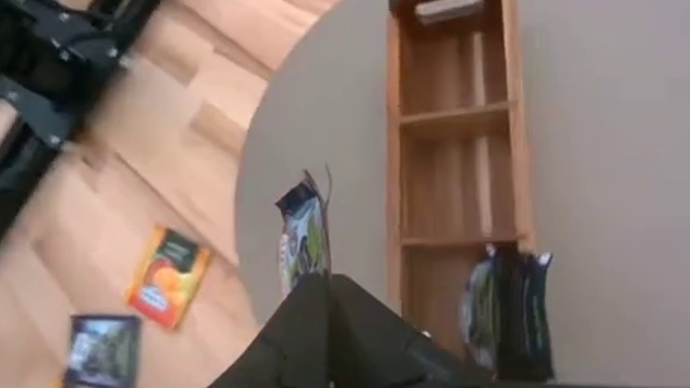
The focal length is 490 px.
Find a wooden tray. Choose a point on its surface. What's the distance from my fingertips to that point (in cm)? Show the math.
Where the fingertips would meet: at (323, 296), depth ~ 10.9 cm
Wooden tray: at (459, 204), depth ~ 31.6 cm
Forward = object depth - fingertip depth = 31.6 - 10.9 = 20.7 cm
Right of the fingertips ~ 10.9 cm
Down from the fingertips ~ -2.4 cm
Straight-line distance = sqrt(forward**2 + right**2 + down**2) = sqrt(20.7**2 + 10.9**2 + (-2.4)**2) = 23.5 cm
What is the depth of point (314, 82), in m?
0.40
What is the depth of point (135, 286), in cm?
43.1
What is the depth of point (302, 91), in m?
0.40
